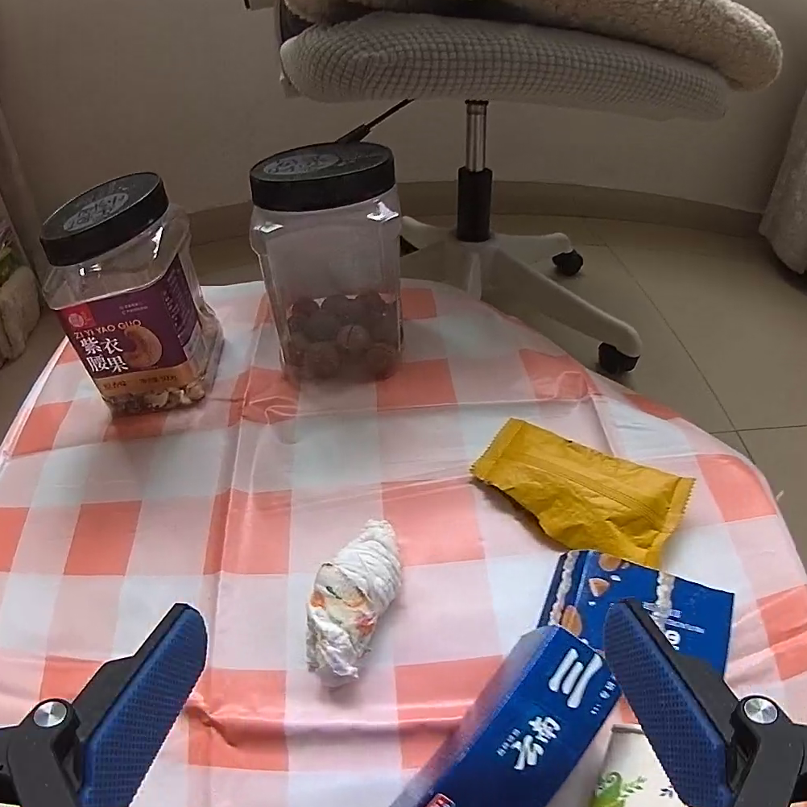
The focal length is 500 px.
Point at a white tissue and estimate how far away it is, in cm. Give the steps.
Position in the image: (359, 583)
Endpoints: (314, 582), (381, 615)
Size in pixels = sqrt((381 - 314)^2 + (615 - 582)^2) = 75 px
Actual size: about 3.6 cm
Depth = focal length * actual size / size in pixels = 500 * 3.6 / 75 = 24.0 cm
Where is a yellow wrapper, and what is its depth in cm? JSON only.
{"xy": [587, 499], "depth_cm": 27.1}
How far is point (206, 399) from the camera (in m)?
0.357
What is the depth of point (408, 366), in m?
0.368
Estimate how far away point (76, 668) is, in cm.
23.1
